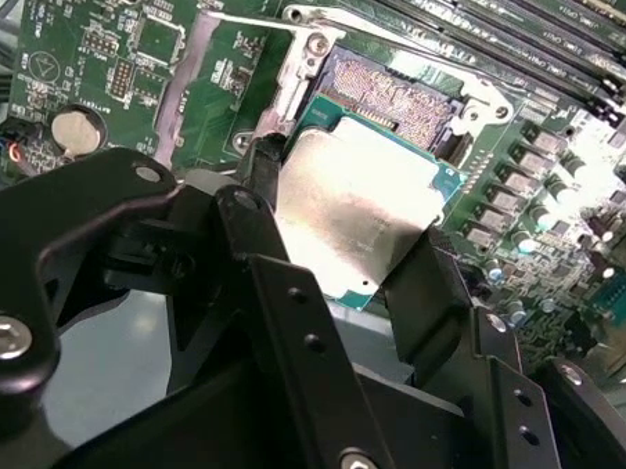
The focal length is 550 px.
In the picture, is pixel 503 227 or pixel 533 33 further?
pixel 503 227

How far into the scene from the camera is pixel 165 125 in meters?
0.23

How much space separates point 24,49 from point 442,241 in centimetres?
17.9

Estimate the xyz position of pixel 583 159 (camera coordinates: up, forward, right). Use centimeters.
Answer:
(3.3, 24.2, 11.9)

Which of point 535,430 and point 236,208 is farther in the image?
point 236,208

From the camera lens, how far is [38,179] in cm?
9.2

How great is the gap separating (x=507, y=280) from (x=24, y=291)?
0.808ft

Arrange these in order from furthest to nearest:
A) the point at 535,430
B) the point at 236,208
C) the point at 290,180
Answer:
1. the point at 290,180
2. the point at 236,208
3. the point at 535,430

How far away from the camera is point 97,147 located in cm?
23.2

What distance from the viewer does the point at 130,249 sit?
0.10 m

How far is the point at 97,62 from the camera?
217mm

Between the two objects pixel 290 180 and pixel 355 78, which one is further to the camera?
pixel 355 78

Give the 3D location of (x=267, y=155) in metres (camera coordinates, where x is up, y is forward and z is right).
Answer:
(0.021, 0.149, -0.012)

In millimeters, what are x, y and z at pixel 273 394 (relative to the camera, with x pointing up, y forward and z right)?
(-22, 75, -5)

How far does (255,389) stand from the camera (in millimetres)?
79

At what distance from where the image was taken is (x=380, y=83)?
0.22 meters

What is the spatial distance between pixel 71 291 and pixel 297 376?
5.2 cm

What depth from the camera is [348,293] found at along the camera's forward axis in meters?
0.16

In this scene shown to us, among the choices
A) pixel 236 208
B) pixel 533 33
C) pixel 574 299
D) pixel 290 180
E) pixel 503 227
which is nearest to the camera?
pixel 236 208

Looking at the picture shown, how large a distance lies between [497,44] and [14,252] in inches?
7.65

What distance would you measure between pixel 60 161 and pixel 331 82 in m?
0.12

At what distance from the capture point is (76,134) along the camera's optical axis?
22.7 centimetres

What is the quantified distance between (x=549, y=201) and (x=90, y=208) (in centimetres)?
21.8
